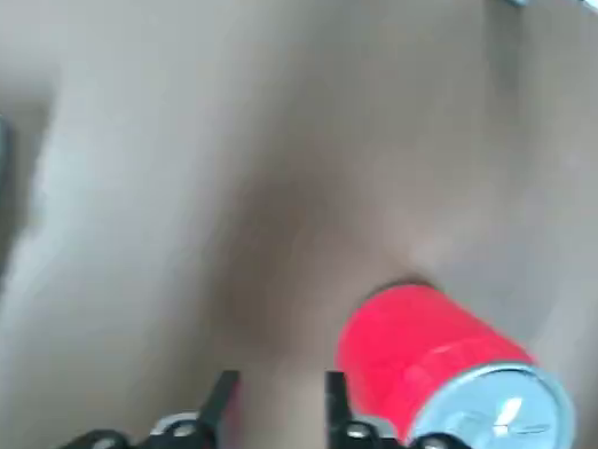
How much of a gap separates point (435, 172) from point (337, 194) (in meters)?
0.128

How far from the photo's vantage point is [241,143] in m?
0.509

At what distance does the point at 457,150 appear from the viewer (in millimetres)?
552

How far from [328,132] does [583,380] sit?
0.538 meters

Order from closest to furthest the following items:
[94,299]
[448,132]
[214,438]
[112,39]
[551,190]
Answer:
[214,438], [112,39], [94,299], [448,132], [551,190]

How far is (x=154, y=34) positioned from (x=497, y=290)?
525mm

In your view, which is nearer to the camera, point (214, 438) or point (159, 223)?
point (214, 438)

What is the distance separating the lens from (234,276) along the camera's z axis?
533 mm

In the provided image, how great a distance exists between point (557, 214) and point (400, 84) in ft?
0.924

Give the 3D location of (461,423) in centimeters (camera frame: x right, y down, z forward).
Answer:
(15.0, 18.4, 39.7)

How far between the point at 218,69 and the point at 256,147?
0.091m

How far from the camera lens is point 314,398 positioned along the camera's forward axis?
0.577 meters

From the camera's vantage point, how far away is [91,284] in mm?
506

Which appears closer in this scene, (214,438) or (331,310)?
(214,438)

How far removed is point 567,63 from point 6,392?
2.586 feet

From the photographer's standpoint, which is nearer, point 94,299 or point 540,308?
point 94,299

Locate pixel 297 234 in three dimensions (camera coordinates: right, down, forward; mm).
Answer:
(-2, 12, 537)

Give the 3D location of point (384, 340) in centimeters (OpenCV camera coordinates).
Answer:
(9.7, 13.2, 49.5)

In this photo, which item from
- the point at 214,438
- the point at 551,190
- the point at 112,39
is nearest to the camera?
the point at 214,438

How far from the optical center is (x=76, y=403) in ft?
1.727

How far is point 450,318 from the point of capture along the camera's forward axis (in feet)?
1.535

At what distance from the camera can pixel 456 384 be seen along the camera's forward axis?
0.387m

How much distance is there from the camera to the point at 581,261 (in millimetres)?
609
